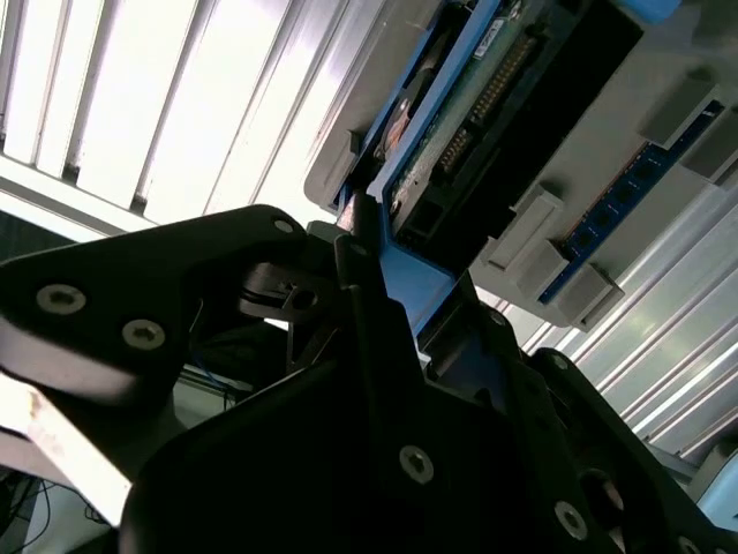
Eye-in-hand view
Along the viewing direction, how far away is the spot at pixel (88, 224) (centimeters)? The spot at pixel (88, 224) is at a depth of 28.0 cm.
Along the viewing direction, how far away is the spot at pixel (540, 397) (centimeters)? The spot at pixel (540, 397) is at a depth of 9.3 cm.
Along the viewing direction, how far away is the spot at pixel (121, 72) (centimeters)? The spot at pixel (121, 72) is at a depth of 23.5 cm.
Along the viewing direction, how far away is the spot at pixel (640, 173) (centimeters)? The spot at pixel (640, 173) is at a depth of 24.7 cm.
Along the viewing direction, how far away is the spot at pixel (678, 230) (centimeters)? The spot at pixel (678, 230) is at a depth of 28.7 cm.
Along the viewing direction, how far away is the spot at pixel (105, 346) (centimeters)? The spot at pixel (105, 346) is at a depth of 6.4 cm.
